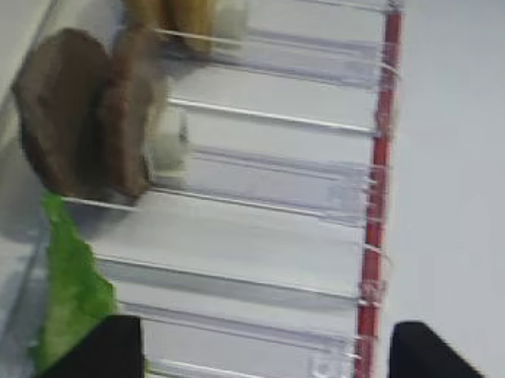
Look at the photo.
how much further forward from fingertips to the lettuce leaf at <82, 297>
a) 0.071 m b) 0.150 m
b
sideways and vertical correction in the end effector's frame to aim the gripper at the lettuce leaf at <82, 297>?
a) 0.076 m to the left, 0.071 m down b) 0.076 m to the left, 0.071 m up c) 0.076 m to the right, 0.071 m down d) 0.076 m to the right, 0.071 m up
a
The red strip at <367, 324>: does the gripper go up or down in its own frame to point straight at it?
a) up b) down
b
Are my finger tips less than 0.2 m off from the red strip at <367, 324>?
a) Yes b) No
b
